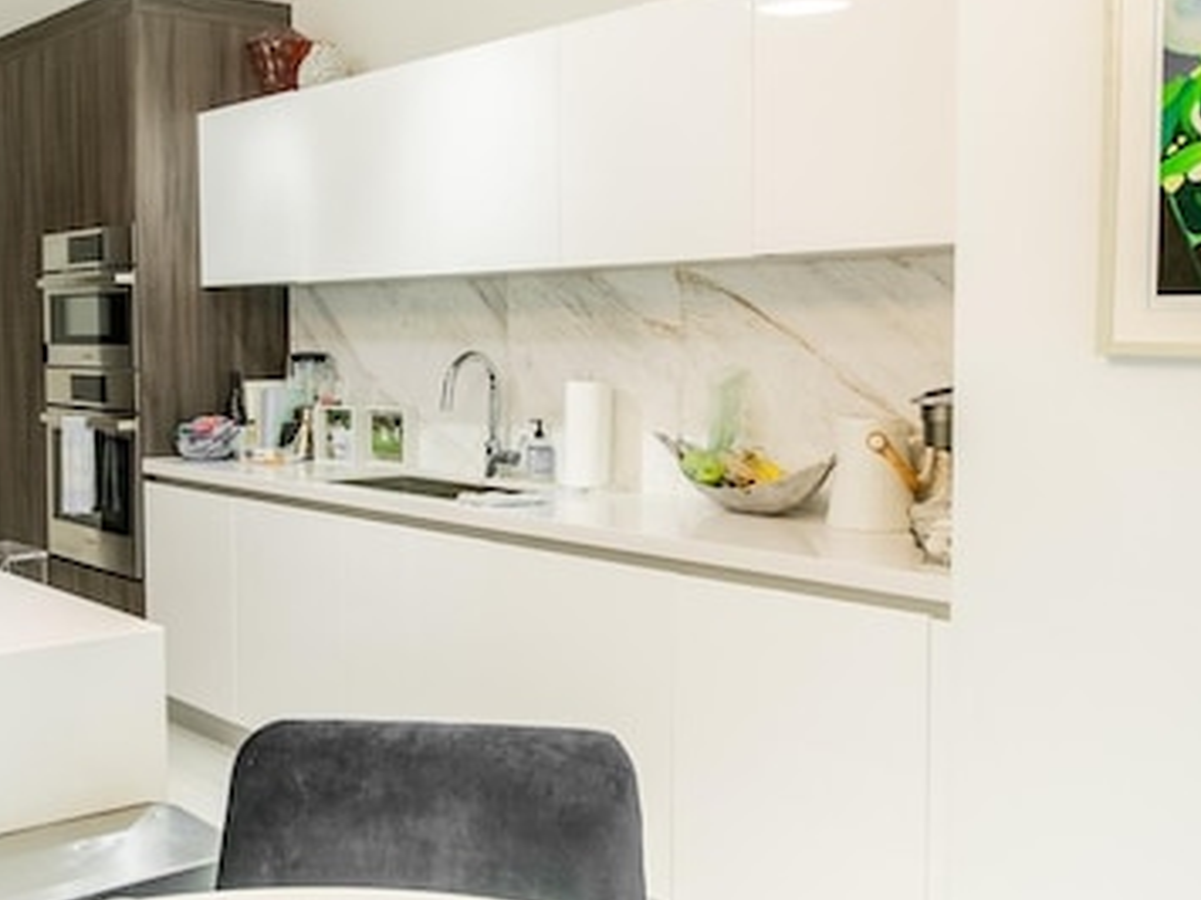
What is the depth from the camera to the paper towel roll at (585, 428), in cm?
358.8
